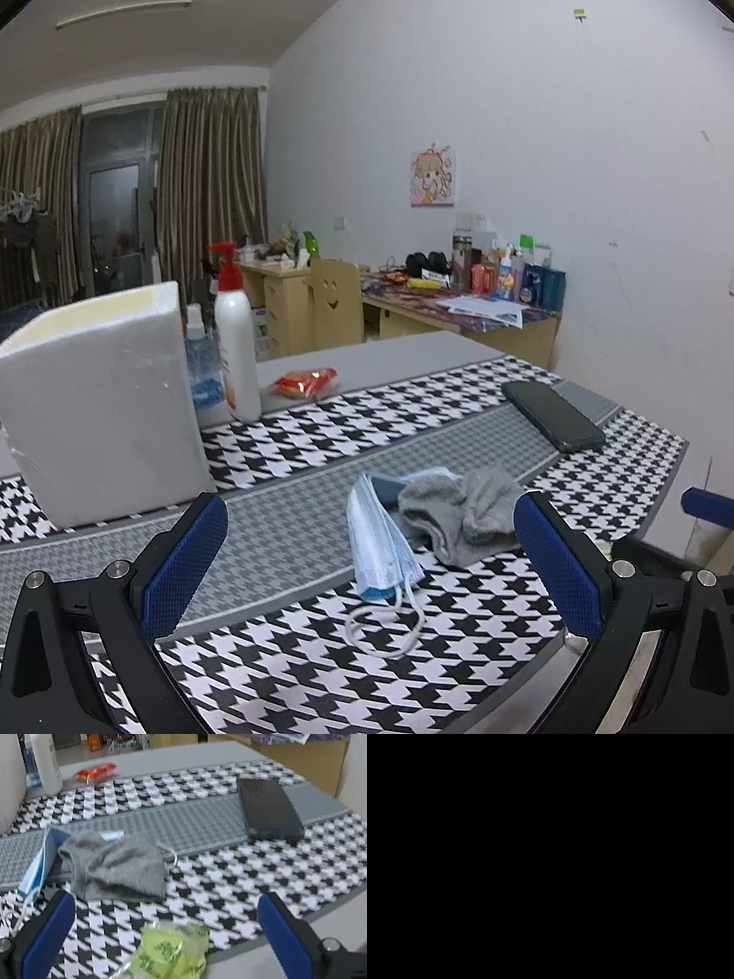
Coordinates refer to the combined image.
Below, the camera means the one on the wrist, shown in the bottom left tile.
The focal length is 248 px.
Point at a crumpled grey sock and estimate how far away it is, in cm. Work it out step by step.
Location: (115, 864)
Edge pixels: (112, 899), (113, 838)
Apparent size = √((113 − 112)² + (899 − 838)²) = 61 px
True size ≈ 5.9 cm
Depth = focal length × true size ÷ apparent size = 248 × 5.9 ÷ 61 = 24.0 cm
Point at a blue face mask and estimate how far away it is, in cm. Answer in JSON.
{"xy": [39, 866], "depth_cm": 22.2}
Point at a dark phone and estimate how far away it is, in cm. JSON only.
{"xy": [268, 809], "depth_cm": 31.3}
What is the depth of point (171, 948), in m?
0.144
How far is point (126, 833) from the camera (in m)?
0.312
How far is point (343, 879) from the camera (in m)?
0.213
